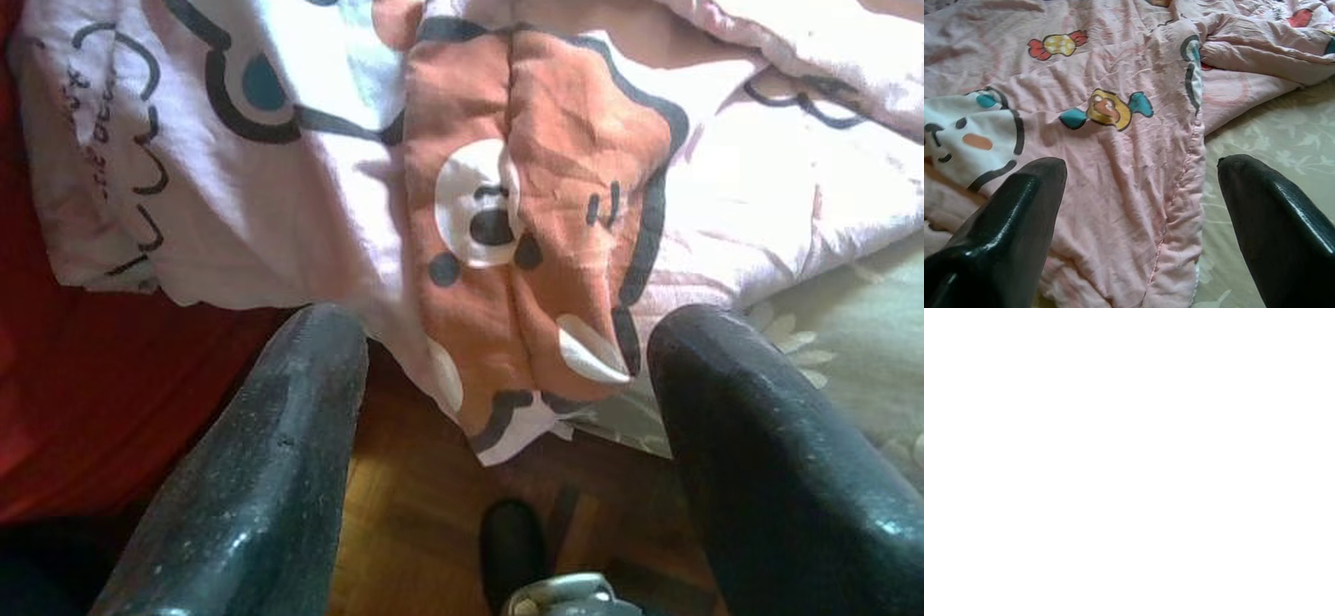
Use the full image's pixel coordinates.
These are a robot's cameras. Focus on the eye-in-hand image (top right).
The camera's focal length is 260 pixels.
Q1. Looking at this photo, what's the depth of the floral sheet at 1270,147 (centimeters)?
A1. About 40 centimeters from the camera.

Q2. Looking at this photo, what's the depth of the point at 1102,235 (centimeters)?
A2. About 29 centimeters from the camera.

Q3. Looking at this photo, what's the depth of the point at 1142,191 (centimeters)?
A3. About 32 centimeters from the camera.

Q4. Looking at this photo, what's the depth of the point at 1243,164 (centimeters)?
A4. About 9 centimeters from the camera.

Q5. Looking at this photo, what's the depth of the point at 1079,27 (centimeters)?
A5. About 51 centimeters from the camera.

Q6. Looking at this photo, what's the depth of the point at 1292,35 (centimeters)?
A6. About 45 centimeters from the camera.

